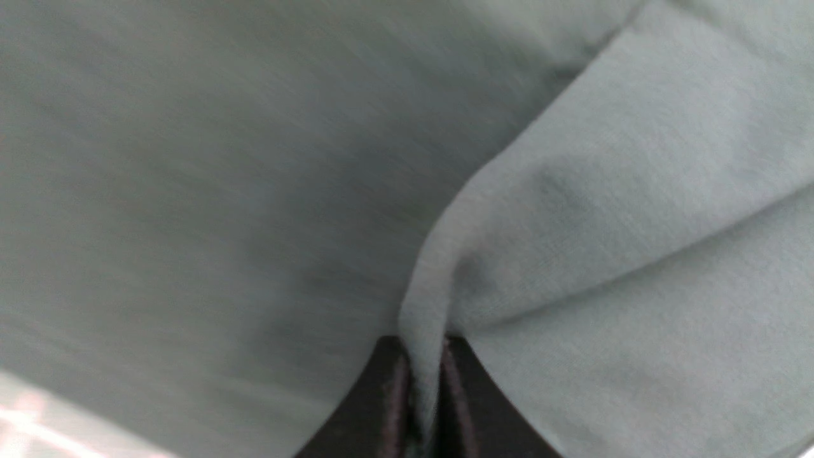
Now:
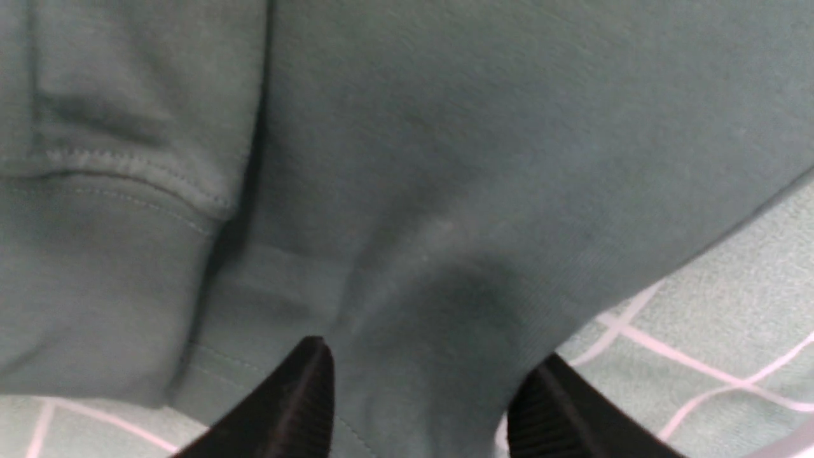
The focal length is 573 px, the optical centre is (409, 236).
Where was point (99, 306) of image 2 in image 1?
out of view
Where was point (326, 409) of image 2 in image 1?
on the gripper
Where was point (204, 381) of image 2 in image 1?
out of view
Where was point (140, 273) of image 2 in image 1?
out of view
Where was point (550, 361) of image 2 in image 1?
on the gripper
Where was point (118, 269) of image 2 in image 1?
out of view
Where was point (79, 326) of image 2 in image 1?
out of view
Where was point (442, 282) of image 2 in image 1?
out of view
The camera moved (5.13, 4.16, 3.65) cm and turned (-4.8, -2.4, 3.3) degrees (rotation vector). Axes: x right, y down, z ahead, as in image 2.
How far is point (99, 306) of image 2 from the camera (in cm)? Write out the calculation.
In image 1: out of view, so can't triangulate
Estimated depth ≈ 12.1 cm
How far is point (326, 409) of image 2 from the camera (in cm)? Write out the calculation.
In image 1: it moves with the camera, so can't triangulate
Estimated depth ≈ 10.9 cm
